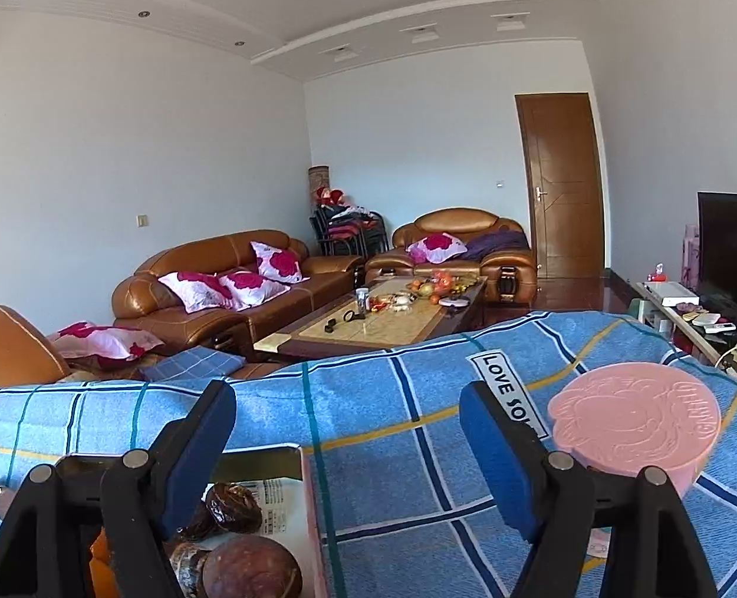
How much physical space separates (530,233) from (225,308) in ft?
10.710

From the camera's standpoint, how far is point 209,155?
2.894 meters

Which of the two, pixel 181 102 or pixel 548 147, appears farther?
pixel 548 147

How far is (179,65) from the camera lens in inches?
95.63

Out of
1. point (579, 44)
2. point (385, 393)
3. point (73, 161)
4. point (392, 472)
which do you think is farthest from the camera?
point (579, 44)

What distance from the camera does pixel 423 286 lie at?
191.6 cm

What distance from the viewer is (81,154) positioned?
1.763 metres

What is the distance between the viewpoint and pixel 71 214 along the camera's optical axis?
175.2 centimetres

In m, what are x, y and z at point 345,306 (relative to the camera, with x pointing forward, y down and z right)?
(1.888, 0.040, -0.118)

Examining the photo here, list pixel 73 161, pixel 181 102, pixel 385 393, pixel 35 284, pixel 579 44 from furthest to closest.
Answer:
pixel 579 44 → pixel 181 102 → pixel 73 161 → pixel 35 284 → pixel 385 393

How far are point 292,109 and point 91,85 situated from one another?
2.661m

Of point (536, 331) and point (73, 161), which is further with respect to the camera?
point (73, 161)

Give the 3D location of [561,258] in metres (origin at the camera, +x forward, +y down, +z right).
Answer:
(3.695, -0.444, 2.196)

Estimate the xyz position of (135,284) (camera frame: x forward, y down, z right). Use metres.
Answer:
(2.069, -0.090, -1.552)

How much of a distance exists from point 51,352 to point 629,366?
51.14 inches

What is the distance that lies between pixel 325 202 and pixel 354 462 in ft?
13.052

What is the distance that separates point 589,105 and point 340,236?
10.796 ft

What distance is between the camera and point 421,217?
12.676 feet

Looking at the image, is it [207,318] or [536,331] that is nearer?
[536,331]

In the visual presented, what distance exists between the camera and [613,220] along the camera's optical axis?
327.3cm

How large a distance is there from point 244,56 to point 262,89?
0.456 metres

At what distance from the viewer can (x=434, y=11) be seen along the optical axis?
2.608 m

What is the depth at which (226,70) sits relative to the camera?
9.713 ft
